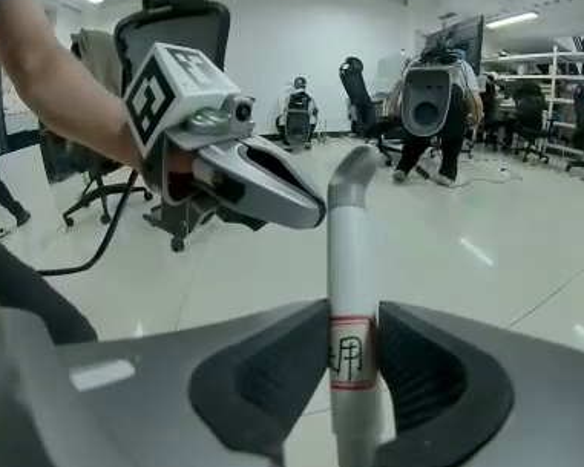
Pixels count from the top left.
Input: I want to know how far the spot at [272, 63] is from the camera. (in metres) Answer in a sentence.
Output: The z-distance from the camera to the spot at [272, 63] is 3.142 metres.
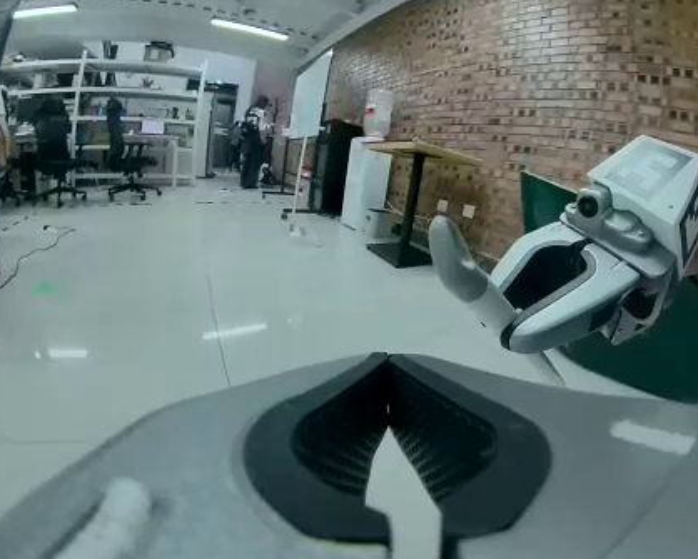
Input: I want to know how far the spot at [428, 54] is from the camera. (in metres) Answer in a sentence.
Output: The z-distance from the camera to the spot at [428, 54] is 1.575 metres.
